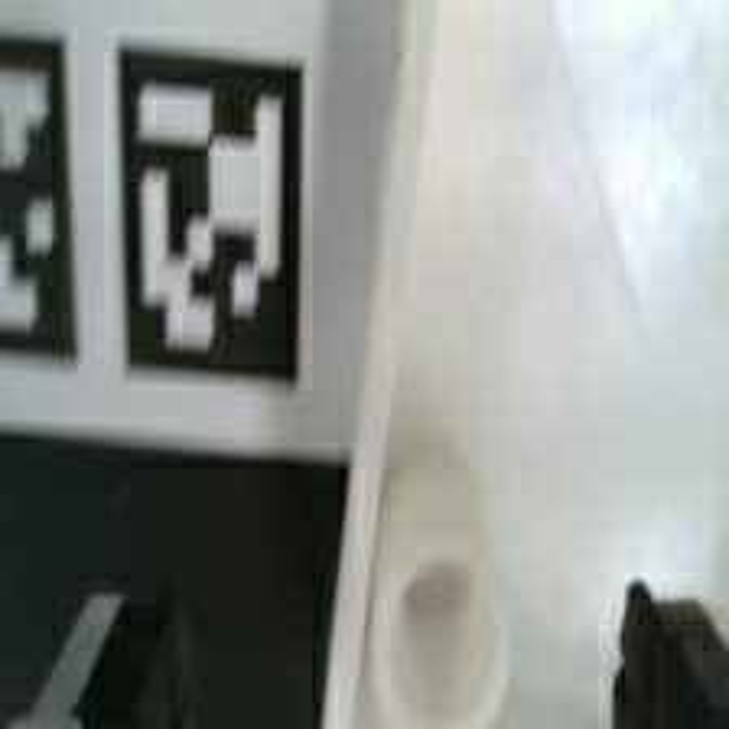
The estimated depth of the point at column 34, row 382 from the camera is 14.2cm.
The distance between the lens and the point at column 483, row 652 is 14.7cm.
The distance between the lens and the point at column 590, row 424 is 14.6cm.
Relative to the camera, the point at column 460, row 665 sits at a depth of 14.9cm.
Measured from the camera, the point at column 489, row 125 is 13.2cm away.
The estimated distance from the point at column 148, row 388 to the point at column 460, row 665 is 9.9cm.
